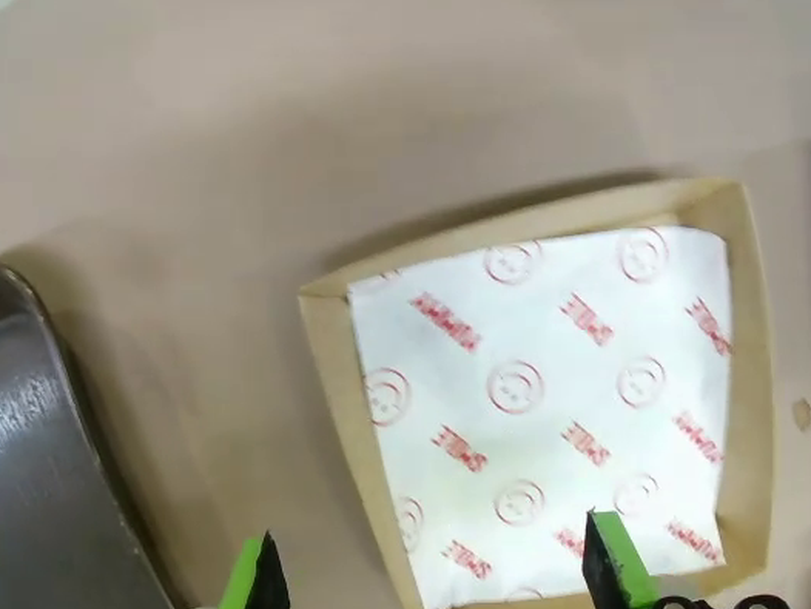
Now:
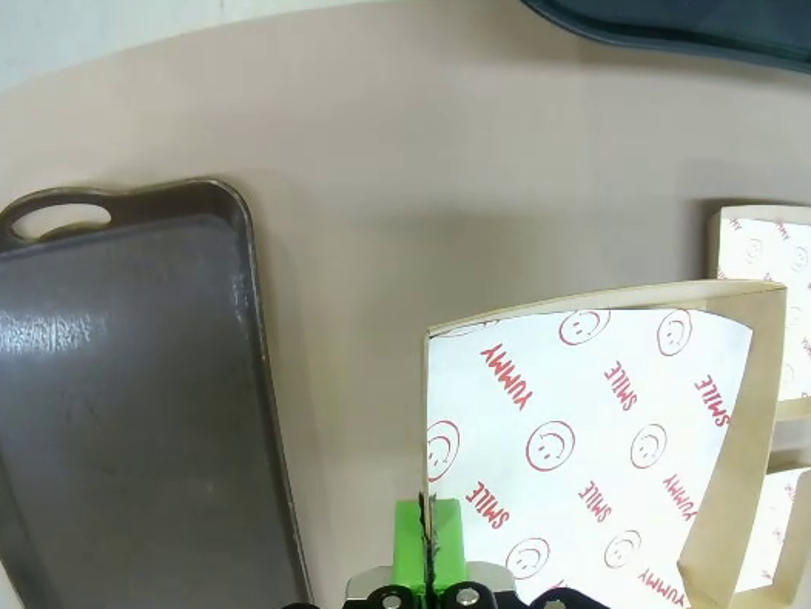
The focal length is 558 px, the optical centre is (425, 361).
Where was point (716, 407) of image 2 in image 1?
moved
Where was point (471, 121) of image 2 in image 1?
[418, 44]
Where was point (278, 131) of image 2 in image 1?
[82, 145]
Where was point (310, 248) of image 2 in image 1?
[170, 341]
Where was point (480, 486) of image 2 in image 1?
moved
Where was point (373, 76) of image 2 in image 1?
[224, 5]
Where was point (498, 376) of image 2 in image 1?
moved
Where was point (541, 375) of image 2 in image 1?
moved
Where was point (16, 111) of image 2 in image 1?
out of view
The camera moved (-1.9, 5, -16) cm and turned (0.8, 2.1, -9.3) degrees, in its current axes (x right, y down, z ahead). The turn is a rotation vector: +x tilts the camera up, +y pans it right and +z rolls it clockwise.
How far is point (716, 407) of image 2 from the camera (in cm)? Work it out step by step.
Match in image 1: it moved, so can't triangulate
Estimated depth ≈ 17.4 cm
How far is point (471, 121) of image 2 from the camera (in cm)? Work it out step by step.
Match in image 1: (418, 44)
Lens distortion: too large to triangulate
Estimated depth ≈ 31.3 cm
